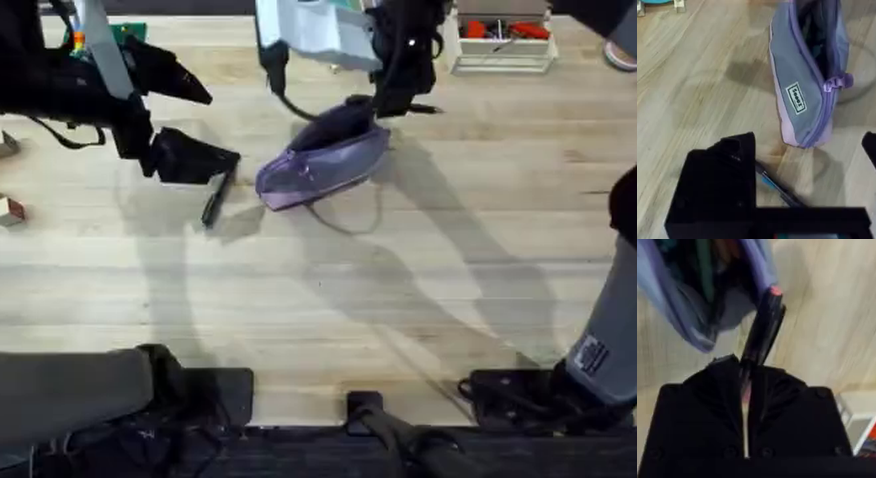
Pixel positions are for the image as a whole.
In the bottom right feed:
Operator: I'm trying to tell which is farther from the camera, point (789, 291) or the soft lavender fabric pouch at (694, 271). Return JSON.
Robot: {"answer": "point (789, 291)"}
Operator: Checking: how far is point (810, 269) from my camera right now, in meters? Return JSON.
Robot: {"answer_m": 0.293}
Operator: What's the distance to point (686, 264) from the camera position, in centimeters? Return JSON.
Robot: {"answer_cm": 23.2}
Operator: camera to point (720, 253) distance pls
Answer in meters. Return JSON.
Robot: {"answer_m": 0.234}
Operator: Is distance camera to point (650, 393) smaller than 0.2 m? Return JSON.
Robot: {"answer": false}
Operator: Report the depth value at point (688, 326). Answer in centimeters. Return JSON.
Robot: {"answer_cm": 21.5}
